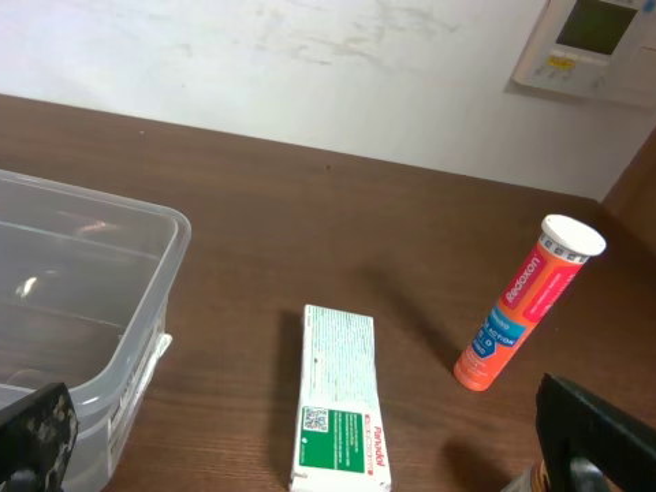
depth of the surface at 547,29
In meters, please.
The camera is 0.566 m from the surface at 547,29.
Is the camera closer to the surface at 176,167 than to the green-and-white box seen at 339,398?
No
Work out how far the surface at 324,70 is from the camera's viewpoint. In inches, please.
22.0 in.
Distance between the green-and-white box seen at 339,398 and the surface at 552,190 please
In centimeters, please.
Roughly 59.8 cm in a straight line.
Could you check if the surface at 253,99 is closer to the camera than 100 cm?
Yes
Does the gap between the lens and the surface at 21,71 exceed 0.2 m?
Yes
